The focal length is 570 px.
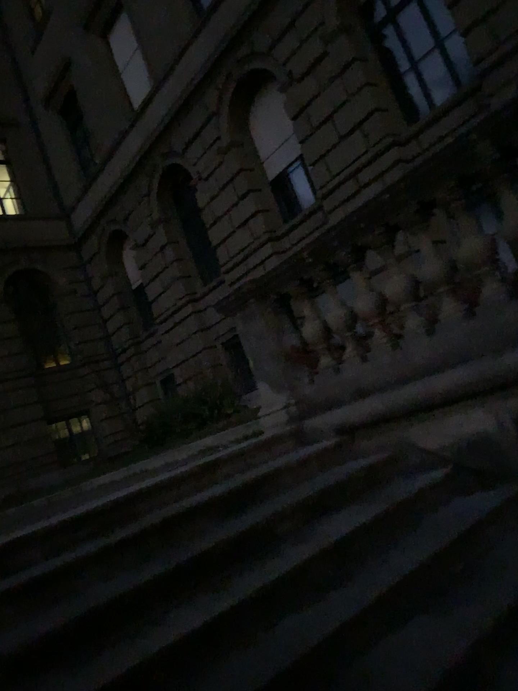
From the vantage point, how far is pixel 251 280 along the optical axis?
4102 millimetres

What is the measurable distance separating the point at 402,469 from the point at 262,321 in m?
1.57

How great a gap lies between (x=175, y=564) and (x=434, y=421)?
158 centimetres

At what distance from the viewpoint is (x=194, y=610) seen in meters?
2.00

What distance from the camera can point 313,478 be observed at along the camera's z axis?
3084 millimetres

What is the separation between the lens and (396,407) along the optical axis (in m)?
3.17

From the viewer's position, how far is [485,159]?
279 cm

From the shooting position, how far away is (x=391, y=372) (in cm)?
344

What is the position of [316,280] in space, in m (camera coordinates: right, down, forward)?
(0.39, -0.39, 3.85)

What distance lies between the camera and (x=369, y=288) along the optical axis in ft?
11.6

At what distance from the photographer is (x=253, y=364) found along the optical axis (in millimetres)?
4250

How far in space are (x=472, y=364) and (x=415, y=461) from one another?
64 centimetres

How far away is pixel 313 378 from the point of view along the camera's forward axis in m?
3.95

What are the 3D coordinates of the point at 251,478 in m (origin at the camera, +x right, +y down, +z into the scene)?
(-0.04, 0.76, 3.11)

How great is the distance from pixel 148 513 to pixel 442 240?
2.10m

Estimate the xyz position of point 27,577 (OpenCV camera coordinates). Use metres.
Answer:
(-0.91, 0.95, 2.27)
